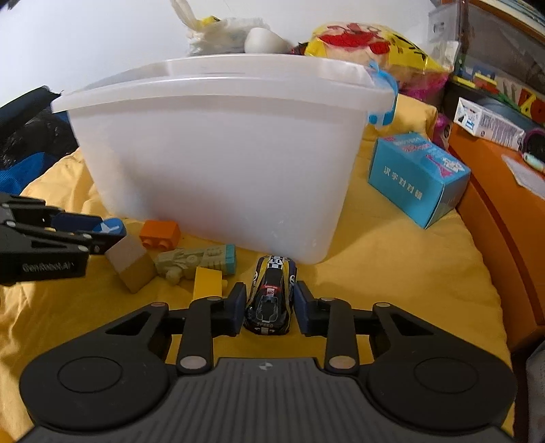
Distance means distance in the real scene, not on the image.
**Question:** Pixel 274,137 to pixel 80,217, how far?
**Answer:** 7.0 inches

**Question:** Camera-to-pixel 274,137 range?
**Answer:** 5.1 inches

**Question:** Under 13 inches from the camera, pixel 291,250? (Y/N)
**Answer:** Y

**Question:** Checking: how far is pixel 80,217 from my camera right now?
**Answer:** 7.0 inches

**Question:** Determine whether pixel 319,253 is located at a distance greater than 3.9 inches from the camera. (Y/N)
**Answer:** Y

